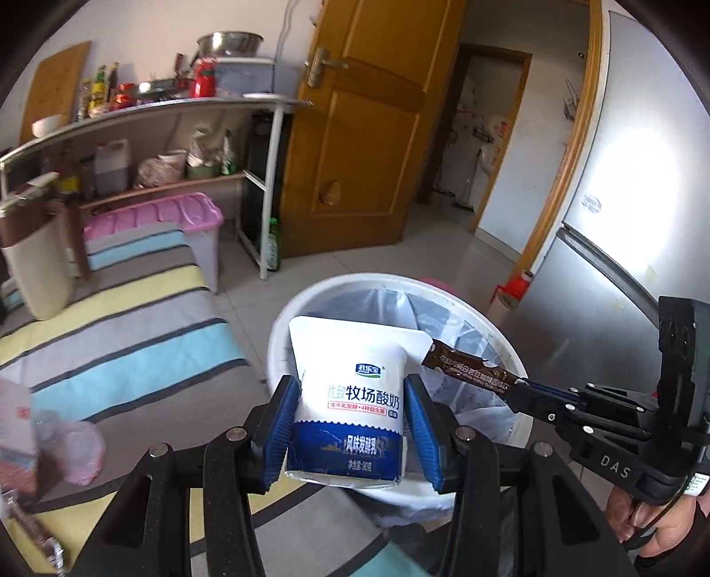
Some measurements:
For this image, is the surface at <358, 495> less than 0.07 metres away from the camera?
no

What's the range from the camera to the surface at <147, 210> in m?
Depth: 0.752 metres.

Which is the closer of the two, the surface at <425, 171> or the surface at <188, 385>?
Closer: the surface at <188, 385>

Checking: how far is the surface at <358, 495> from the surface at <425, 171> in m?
2.993 metres

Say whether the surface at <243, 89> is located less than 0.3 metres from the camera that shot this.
no

